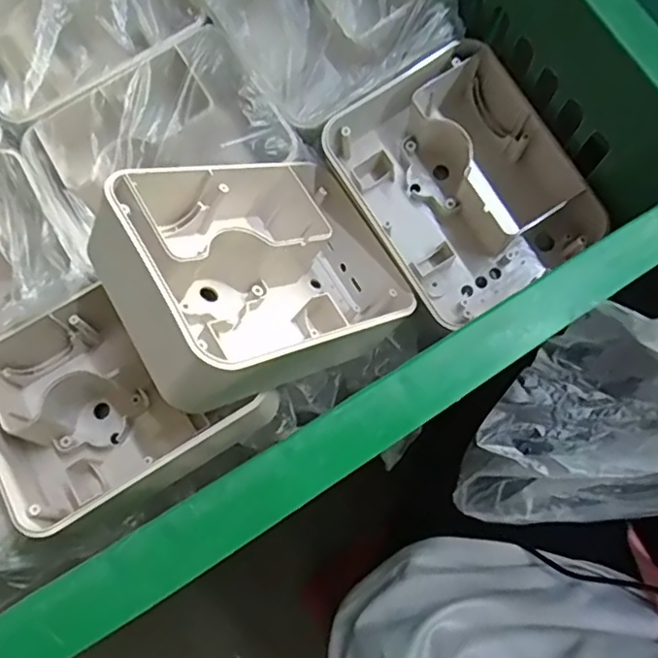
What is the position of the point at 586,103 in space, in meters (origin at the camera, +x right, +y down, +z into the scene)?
(0.116, -0.101, 0.278)

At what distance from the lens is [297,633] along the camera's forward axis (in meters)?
0.94

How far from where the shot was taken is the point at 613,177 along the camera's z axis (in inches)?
11.47

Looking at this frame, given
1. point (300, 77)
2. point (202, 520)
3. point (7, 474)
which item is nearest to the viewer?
point (202, 520)

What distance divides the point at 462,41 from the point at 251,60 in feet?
0.36

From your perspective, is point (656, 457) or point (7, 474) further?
point (7, 474)

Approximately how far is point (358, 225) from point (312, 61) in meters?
0.09

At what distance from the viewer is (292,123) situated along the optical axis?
12.80 inches

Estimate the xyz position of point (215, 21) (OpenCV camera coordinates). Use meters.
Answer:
(-0.060, -0.163, 0.335)

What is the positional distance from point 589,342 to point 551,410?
29 mm

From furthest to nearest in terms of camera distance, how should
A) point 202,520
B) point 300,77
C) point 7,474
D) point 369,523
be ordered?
point 369,523
point 300,77
point 7,474
point 202,520

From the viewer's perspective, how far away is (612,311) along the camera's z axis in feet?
0.71

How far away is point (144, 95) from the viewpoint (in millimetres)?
334

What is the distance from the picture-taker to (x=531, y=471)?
0.23 m

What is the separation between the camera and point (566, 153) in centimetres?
30.2

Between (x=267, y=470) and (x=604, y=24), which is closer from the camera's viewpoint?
(x=267, y=470)

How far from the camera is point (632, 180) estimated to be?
0.28m

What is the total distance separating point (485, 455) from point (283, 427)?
12.5 cm

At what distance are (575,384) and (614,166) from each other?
4.53 inches

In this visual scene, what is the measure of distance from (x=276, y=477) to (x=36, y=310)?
16.3 centimetres

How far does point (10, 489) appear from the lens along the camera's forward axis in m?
0.28

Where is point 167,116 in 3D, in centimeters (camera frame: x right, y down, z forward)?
(-8.5, -11.1, 33.0)

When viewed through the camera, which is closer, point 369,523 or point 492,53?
point 492,53
